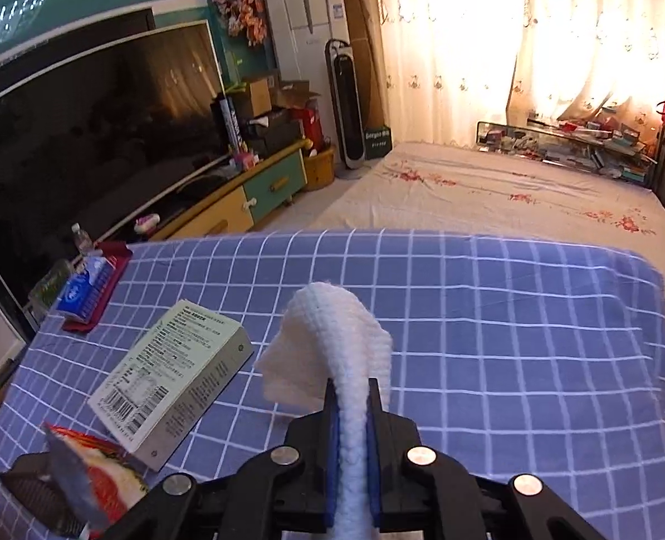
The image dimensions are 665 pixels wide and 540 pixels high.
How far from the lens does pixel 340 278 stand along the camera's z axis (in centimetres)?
27.4

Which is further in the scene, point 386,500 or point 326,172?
point 326,172

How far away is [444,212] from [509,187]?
47.5cm

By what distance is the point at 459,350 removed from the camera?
8.34 inches

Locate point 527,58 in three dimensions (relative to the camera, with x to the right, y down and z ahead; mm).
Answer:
(1291, -1504, 1743)

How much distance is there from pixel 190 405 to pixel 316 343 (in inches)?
4.64

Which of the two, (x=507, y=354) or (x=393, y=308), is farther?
(x=393, y=308)

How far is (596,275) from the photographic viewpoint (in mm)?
220

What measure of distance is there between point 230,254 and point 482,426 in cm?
25.8

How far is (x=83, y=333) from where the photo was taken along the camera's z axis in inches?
11.67

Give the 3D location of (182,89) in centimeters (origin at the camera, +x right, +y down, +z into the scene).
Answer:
(-78.5, -95.7, 149.2)

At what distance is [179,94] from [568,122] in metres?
2.397

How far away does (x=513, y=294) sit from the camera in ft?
0.749

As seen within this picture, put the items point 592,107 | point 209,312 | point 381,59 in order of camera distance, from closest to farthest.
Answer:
point 209,312 < point 592,107 < point 381,59

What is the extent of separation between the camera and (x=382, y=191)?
5.399ft

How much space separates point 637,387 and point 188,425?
307mm

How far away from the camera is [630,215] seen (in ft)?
3.992

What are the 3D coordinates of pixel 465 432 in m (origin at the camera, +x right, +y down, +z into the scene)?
(0.075, 0.091, 0.168)

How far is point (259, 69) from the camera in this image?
205.6 centimetres

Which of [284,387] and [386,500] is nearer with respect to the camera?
[386,500]

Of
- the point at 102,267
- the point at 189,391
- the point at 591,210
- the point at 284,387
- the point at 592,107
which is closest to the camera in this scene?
the point at 284,387

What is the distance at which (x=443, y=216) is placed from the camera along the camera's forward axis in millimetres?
1364

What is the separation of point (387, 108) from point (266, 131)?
1.150 meters
